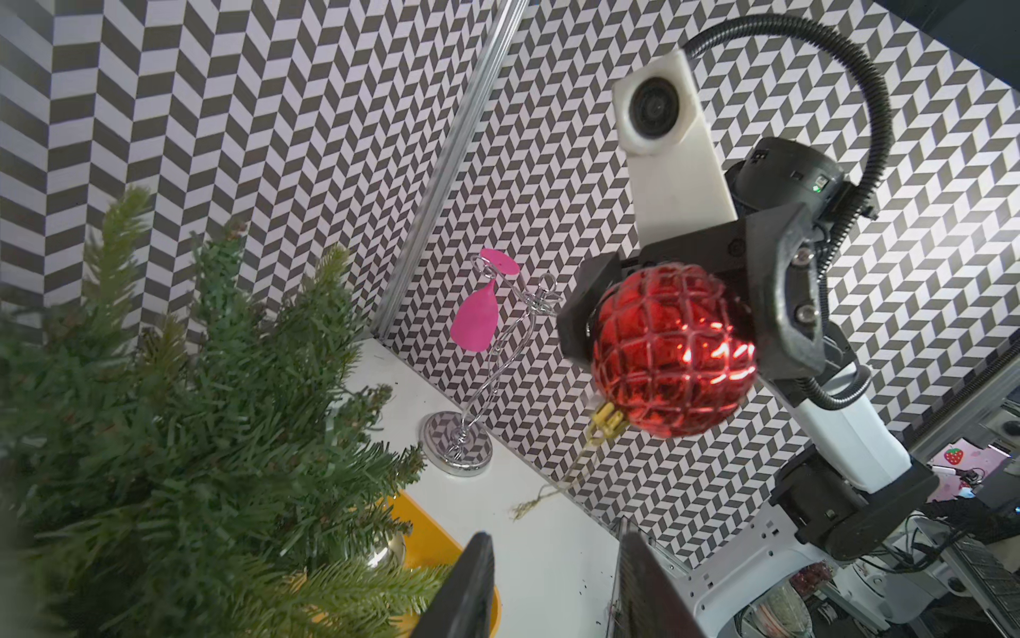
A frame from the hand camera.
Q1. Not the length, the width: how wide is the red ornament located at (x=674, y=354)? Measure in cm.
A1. Best guess: 4.6 cm.

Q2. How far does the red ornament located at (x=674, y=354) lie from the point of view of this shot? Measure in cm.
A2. I'd say 10.9 cm.

